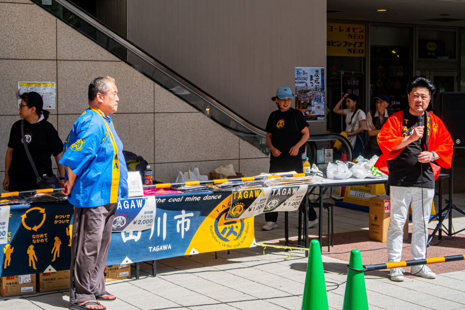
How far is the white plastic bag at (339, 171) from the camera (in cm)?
738.3
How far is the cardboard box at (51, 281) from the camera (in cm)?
562.9
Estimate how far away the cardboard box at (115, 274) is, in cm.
599.6
